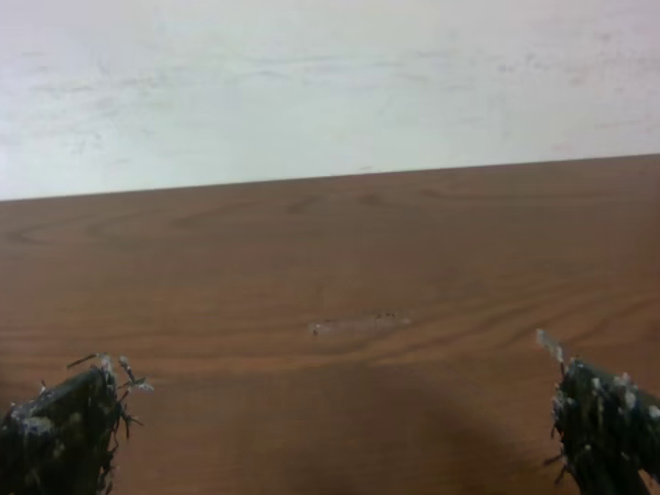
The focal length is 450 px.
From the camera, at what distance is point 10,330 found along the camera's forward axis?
0.371 m

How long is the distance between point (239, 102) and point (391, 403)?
420mm

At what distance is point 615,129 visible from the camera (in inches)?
24.32

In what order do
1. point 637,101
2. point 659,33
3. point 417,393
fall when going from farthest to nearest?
point 637,101, point 659,33, point 417,393

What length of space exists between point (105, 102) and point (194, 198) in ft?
0.520

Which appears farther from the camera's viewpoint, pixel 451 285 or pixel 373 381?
pixel 451 285

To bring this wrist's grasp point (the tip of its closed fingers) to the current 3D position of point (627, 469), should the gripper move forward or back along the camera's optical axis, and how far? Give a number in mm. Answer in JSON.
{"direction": "back", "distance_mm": 24}

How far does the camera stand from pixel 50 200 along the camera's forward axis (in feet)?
1.951

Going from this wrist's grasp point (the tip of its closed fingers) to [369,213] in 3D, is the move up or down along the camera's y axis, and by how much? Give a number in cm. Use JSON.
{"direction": "up", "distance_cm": 7.4}

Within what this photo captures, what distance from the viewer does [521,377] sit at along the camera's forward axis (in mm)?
310

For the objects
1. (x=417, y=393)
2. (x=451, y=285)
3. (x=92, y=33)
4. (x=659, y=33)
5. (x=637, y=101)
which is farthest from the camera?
(x=637, y=101)

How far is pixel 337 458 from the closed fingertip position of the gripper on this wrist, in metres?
0.192

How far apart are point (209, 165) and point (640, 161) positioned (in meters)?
0.602

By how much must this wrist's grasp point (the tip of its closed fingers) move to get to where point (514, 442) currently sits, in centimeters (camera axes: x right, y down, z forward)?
(11.3, 8.3, 17.4)

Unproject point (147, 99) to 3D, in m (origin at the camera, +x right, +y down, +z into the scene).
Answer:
(-0.227, -0.184, 0.550)

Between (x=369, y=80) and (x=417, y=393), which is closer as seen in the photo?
(x=417, y=393)

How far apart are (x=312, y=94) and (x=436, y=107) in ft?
0.535

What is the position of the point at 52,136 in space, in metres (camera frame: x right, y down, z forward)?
(-0.355, -0.142, 0.563)

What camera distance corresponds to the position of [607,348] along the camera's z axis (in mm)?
330

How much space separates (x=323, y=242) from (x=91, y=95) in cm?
34.7

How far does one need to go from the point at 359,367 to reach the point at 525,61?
461 millimetres

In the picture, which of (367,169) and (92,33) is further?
(367,169)

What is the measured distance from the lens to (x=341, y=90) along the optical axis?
56.3 cm

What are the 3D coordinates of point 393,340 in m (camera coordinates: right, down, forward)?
(0.050, 0.072, 0.346)

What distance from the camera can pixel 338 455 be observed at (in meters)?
0.266

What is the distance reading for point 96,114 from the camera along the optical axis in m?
0.554

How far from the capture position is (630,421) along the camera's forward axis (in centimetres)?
7.1
